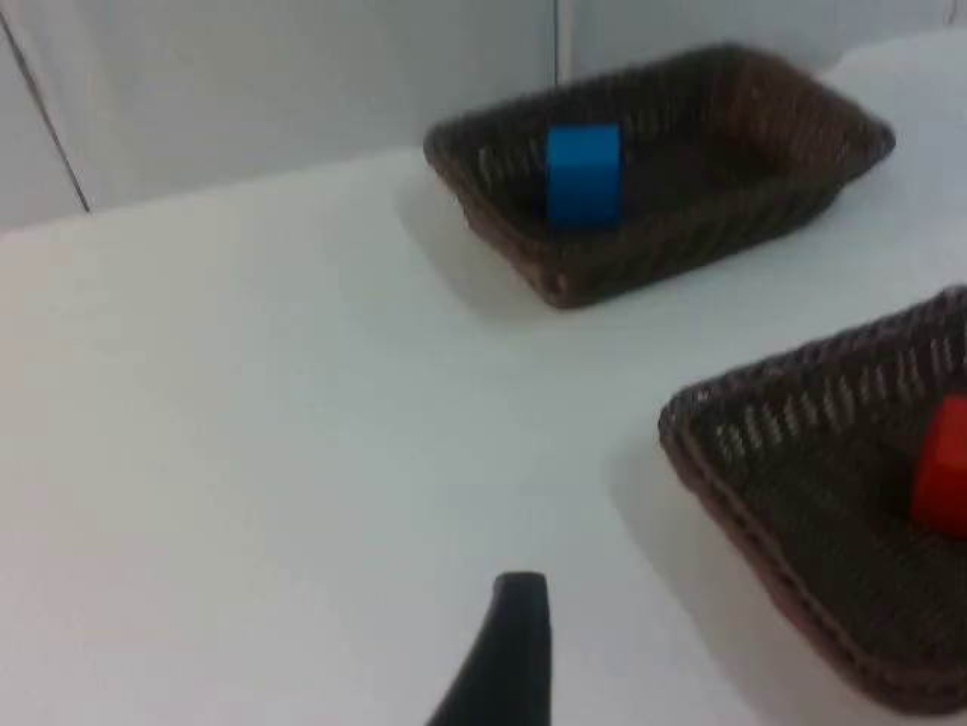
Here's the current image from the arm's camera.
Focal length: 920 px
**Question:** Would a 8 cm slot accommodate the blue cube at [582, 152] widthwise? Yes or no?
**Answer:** yes

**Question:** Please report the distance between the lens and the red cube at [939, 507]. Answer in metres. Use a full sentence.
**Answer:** The depth of the red cube at [939, 507] is 0.459 m.

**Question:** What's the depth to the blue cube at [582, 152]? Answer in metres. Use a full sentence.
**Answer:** The blue cube at [582, 152] is at a depth of 0.639 m.

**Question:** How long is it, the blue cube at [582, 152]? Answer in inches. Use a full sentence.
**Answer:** The real-world length of the blue cube at [582, 152] comes to approximately 2.7 in.

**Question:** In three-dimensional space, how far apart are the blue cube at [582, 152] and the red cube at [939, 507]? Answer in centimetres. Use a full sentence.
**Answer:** The blue cube at [582, 152] and the red cube at [939, 507] sit about 32.4 cm from each other.

